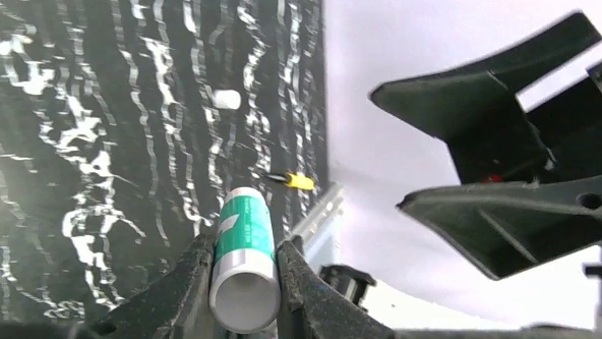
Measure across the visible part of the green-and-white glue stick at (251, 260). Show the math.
Physical size: about 1.7 cm
Edge pixels: (214, 260), (274, 260)
Apparent size = 274 - 214 = 60 px
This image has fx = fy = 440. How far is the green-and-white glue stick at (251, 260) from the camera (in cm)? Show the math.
Distance = focal length * physical size / apparent size = 440 * 1.7 / 60 = 12.5 cm
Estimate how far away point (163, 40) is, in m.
0.403
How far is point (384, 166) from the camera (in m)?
0.805
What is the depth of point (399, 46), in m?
0.700
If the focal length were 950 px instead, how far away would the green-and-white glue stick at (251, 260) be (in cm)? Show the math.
Distance = focal length * physical size / apparent size = 950 * 1.7 / 60 = 26.9 cm
